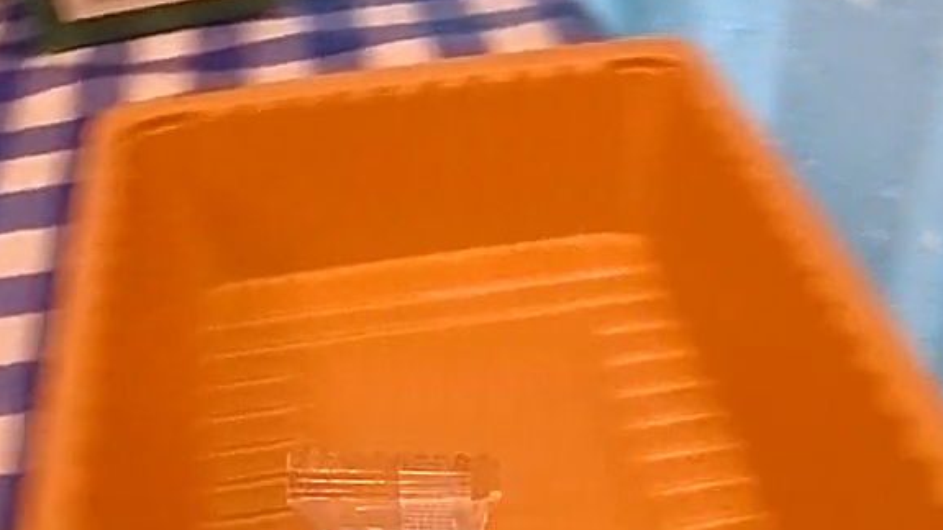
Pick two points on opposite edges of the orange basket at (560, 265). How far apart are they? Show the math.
True span ≈ 22.2 cm
Edge pixels: (46, 362), (920, 370)
Apparent span = sqrt((920 - 46)^2 + (370 - 362)^2) = 874 px
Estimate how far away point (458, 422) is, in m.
0.38
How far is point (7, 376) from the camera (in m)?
0.41
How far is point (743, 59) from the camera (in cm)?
94.7
